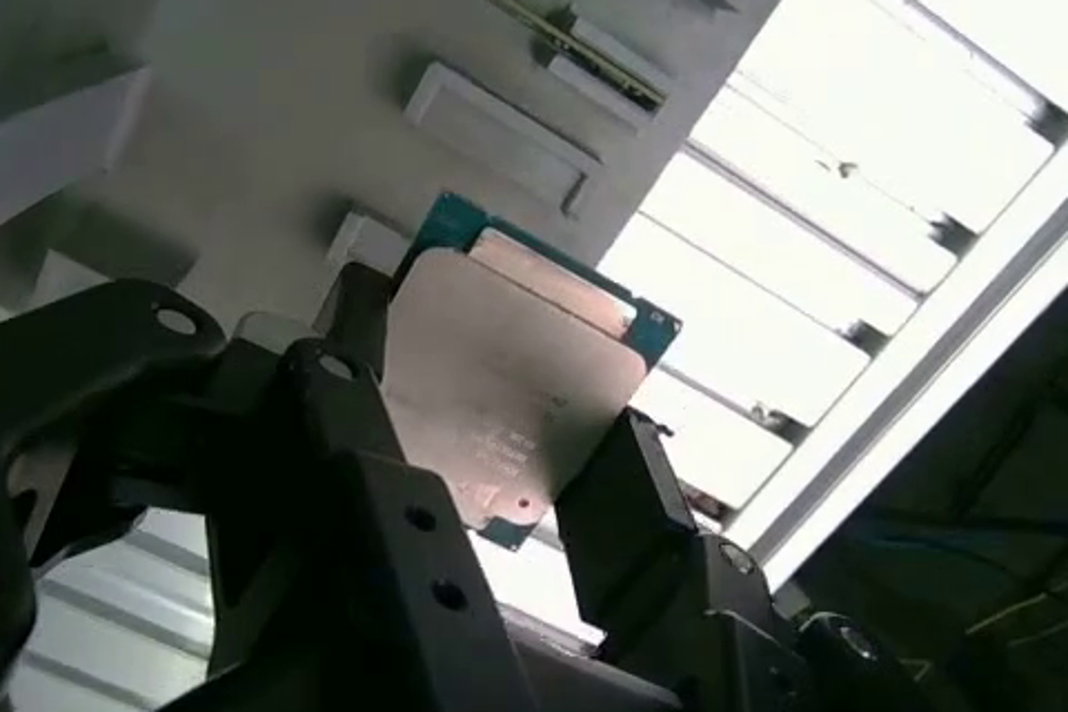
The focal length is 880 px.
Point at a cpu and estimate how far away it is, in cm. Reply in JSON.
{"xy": [537, 348], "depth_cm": 14.0}
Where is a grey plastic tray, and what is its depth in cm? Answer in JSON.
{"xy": [283, 47], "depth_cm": 24.3}
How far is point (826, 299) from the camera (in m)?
0.285
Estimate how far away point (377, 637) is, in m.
0.072
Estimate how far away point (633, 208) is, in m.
0.263
